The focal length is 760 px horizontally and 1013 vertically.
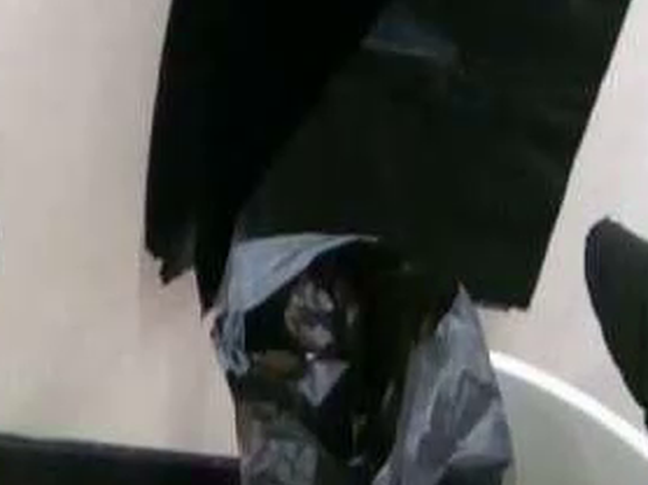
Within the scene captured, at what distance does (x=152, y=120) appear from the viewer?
506mm

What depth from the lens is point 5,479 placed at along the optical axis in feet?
2.008

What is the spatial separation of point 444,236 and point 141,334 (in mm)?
246

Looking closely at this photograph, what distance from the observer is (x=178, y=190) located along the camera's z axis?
50.3 centimetres

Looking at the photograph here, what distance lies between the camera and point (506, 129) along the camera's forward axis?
55.7 cm

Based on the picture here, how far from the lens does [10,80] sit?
0.501 m

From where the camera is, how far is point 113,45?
0.512 metres

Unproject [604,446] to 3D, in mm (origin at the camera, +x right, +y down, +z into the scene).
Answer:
(153, 85, 436)

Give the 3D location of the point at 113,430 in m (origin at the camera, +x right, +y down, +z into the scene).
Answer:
(-0.179, 0.121, 0.627)

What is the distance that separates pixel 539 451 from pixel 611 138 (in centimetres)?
26.4

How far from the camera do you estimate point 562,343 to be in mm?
702

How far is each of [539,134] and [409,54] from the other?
4.25 inches

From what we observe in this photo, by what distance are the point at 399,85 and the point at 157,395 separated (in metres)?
0.278

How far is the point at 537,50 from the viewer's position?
21.13 inches

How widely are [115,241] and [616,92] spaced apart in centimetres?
40.1

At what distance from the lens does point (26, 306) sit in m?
0.566

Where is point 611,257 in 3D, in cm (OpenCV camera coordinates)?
(4.5, 0.2, 12.4)

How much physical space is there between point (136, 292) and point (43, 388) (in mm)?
101
